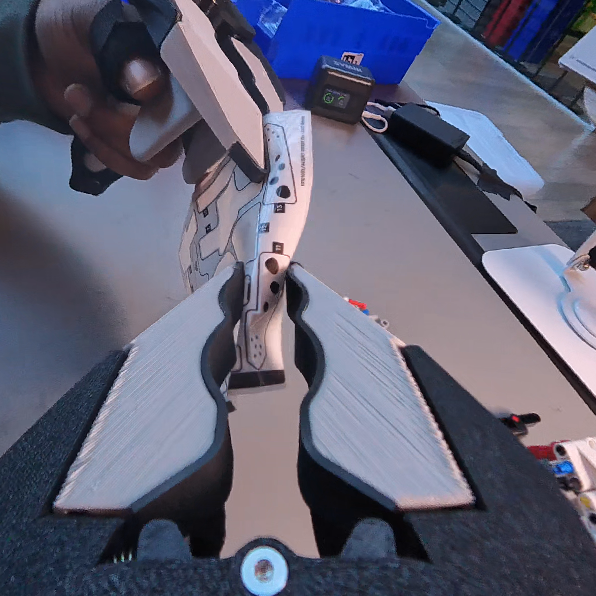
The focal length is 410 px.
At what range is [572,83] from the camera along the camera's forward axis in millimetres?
3985

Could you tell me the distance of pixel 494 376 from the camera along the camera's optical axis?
343mm

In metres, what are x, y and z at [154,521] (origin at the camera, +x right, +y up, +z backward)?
(-0.022, -0.034, -0.060)

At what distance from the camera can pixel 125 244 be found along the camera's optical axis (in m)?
0.308

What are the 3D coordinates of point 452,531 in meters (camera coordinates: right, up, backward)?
(0.023, -0.034, -0.061)

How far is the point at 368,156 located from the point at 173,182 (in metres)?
0.262

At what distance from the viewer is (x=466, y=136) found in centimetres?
59.7

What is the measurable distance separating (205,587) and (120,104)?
0.752 ft

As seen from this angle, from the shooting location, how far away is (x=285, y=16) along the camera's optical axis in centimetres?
52.5

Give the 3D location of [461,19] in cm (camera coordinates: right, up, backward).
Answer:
(179.0, 308.9, -476.8)

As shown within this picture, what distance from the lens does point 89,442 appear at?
0.070 m

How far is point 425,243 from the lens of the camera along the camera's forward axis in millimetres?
440

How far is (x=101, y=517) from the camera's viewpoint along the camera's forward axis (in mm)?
59

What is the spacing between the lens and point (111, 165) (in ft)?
0.754

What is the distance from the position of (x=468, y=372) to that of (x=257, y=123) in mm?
268
